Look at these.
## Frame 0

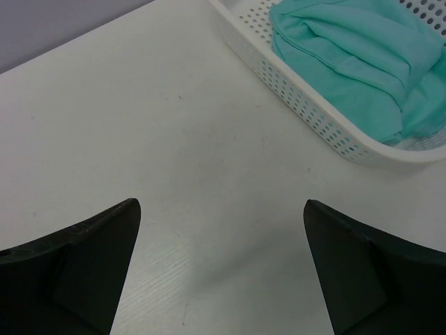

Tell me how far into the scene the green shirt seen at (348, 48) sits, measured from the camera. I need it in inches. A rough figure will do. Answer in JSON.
{"estimate_in": 13}
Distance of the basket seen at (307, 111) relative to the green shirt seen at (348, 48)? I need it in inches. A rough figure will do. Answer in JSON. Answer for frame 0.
{"estimate_in": 4}
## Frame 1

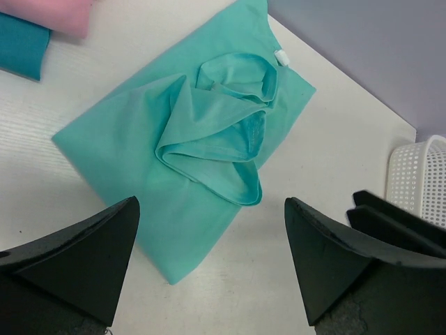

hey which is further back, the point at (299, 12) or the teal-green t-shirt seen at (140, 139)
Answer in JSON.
{"estimate": "point at (299, 12)"}
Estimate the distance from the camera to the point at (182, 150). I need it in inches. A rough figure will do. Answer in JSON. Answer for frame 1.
{"estimate_in": 12}
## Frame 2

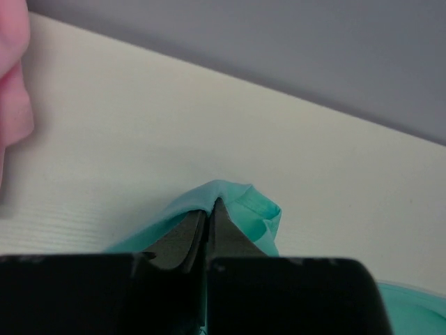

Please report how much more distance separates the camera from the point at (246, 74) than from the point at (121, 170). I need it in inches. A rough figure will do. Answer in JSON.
{"estimate_in": 2}
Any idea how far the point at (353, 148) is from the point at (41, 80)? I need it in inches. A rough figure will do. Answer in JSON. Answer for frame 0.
{"estimate_in": 16}
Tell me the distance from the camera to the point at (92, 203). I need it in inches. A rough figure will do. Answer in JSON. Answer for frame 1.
{"estimate_in": 11}
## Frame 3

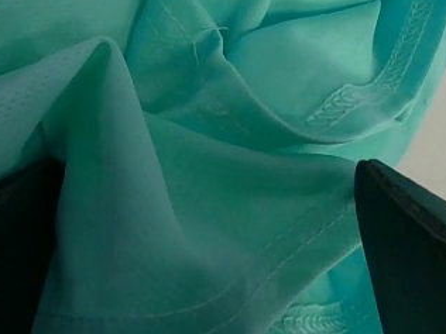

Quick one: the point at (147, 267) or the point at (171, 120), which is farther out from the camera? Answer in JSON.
{"estimate": "point at (171, 120)"}
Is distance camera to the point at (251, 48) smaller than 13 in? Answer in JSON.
{"estimate": true}
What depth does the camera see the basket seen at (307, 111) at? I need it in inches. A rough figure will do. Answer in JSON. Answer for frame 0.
{"estimate_in": 13}
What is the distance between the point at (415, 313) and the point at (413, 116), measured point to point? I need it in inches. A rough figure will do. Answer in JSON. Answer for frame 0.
{"estimate_in": 13}
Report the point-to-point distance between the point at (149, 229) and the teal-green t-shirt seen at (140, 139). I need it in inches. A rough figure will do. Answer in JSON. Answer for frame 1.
{"estimate_in": 4}
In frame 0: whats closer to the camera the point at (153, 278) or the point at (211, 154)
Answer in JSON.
{"estimate": "point at (153, 278)"}
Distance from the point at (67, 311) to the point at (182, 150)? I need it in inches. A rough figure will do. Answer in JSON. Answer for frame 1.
{"estimate_in": 9}
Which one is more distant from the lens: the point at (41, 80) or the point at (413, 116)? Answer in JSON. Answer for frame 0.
{"estimate": "point at (41, 80)"}
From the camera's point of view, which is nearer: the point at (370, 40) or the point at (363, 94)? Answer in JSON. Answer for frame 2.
{"estimate": "point at (370, 40)"}
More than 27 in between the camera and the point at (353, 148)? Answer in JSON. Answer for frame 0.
{"estimate": false}
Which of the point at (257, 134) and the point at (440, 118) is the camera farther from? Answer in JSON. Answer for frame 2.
{"estimate": "point at (440, 118)"}
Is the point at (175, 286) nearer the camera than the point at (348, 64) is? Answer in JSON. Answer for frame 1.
{"estimate": true}
